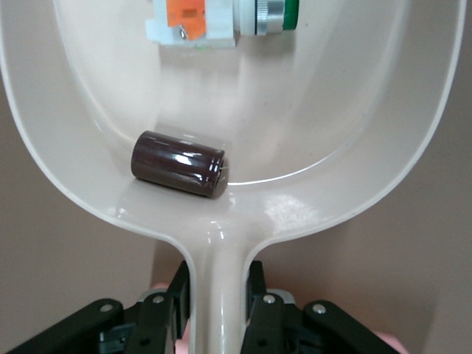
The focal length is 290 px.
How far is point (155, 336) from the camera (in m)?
0.087
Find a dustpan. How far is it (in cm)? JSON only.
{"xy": [355, 110], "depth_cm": 17.6}
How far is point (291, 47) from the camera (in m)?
0.175
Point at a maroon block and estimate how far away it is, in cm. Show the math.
Location: (178, 163)
Edges: (133, 152), (228, 177)
Size in pixels = sqrt((228 - 133)**2 + (177 - 152)**2) = 98 px
Real size ~ 6.1 cm
Distance = focal length * real size / size in pixels = 290 * 6.1 / 98 = 18.1 cm
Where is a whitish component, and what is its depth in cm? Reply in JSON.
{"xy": [221, 18], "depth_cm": 16.1}
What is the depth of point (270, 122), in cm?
18.6
